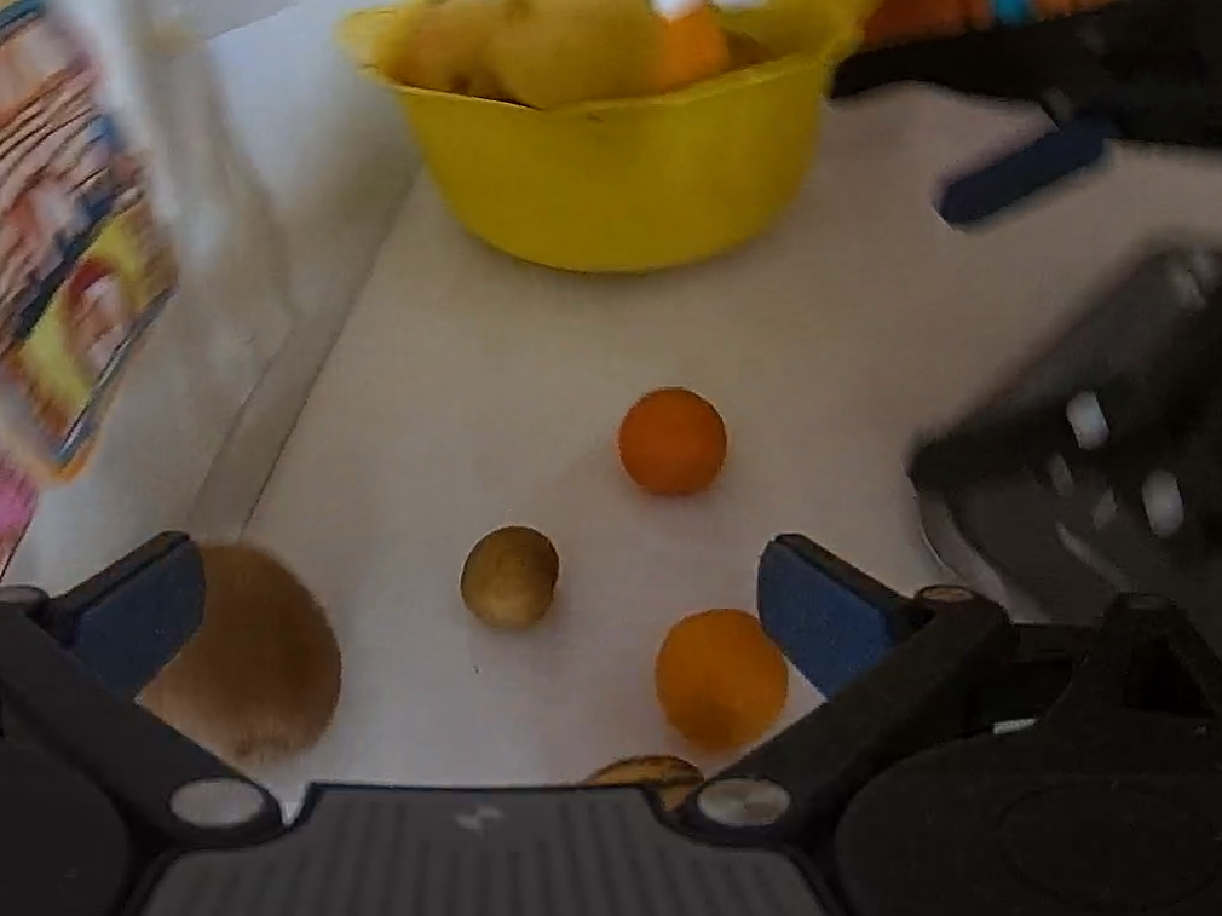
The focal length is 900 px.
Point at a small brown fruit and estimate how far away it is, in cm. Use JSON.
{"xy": [509, 576], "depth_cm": 23.0}
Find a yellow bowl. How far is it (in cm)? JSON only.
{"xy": [624, 165], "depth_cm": 29.8}
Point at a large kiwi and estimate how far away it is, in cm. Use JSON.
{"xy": [261, 685], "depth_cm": 20.0}
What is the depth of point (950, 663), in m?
0.075
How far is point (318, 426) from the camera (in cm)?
31.5
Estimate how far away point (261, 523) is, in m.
0.283
